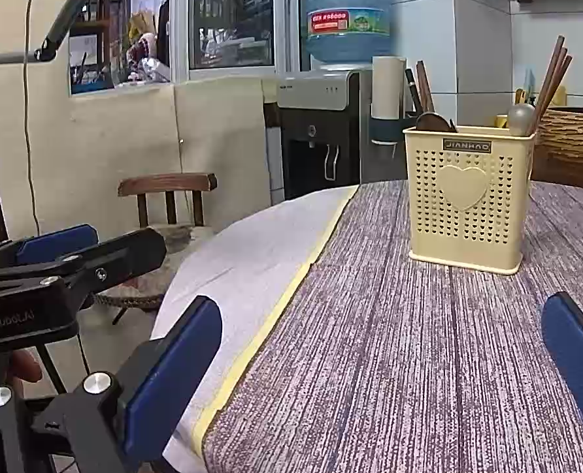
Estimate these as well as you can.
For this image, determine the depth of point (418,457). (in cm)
20.5
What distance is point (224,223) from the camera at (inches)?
48.3
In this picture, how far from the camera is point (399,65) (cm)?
91.7
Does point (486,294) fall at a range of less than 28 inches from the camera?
Yes.
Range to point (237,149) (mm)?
1197
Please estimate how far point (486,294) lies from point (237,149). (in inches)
37.9
